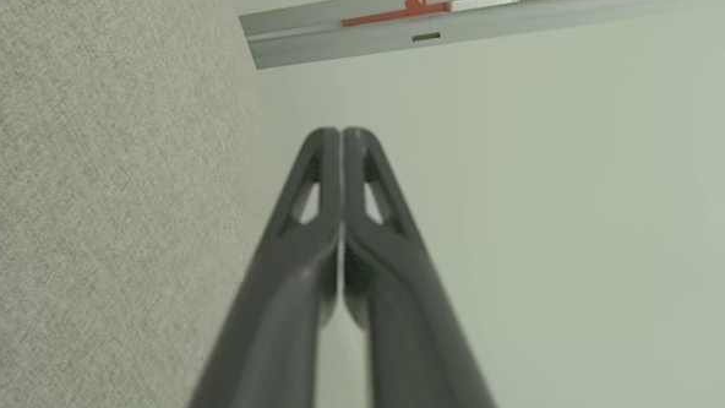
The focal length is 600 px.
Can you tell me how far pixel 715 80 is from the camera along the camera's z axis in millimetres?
751

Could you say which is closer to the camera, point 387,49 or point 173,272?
point 173,272

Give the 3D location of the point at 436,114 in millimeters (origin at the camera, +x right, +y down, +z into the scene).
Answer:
(101, -123, 809)

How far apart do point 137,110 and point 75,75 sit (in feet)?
0.14

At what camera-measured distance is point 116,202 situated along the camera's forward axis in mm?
241

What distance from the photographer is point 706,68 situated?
742 millimetres

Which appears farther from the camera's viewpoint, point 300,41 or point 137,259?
point 300,41

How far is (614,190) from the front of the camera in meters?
0.87

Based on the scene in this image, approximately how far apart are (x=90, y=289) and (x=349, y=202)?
0.571 ft

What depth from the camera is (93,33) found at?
230mm

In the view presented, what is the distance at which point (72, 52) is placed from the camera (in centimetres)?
21.7

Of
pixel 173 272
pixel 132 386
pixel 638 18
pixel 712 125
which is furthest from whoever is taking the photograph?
pixel 712 125

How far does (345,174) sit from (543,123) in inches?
30.21

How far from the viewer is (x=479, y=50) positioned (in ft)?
2.45

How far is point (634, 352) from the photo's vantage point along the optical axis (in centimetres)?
108.6

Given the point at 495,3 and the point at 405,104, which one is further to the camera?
the point at 405,104

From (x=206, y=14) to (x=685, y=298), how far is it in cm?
92.2

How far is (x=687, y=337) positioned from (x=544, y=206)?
1.240 feet

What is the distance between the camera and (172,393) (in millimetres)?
277

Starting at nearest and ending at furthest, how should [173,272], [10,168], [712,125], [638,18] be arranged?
[10,168], [173,272], [638,18], [712,125]

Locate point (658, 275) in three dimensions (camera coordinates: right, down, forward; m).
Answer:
(0.453, 0.105, 0.968)

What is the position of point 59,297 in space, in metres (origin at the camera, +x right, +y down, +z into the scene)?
(-0.106, 0.033, 0.208)

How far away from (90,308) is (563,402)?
113.1 cm
